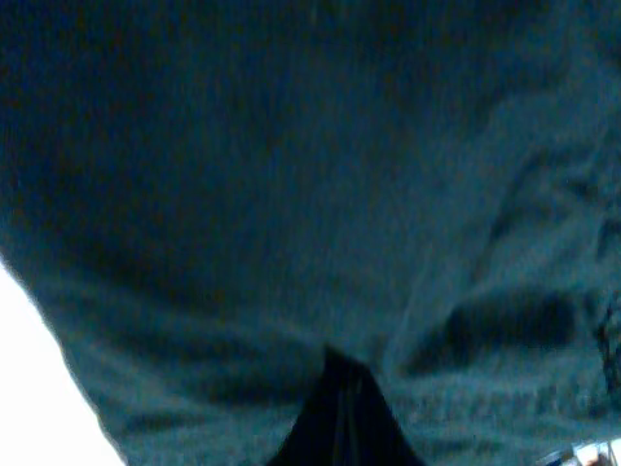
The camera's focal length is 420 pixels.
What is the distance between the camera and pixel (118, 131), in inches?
3.4 inches
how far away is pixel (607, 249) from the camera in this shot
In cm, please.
16.7 centimeters
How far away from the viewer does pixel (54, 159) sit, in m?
0.085 meters
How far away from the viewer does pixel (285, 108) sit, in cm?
9.0 centimeters
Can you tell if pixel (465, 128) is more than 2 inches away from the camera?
yes
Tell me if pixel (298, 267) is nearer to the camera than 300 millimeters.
yes
